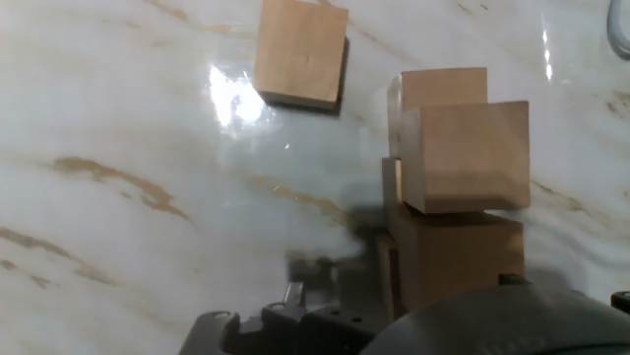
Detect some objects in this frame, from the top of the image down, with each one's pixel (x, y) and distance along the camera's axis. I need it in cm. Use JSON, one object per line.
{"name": "wooden block", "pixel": [300, 49], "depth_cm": 29.5}
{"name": "wooden block", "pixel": [409, 91], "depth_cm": 29.8}
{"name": "wooden block", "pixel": [467, 158], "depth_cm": 24.4}
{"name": "wooden block", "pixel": [387, 248], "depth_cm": 31.8}
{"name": "wooden block", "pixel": [441, 256], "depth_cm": 25.5}

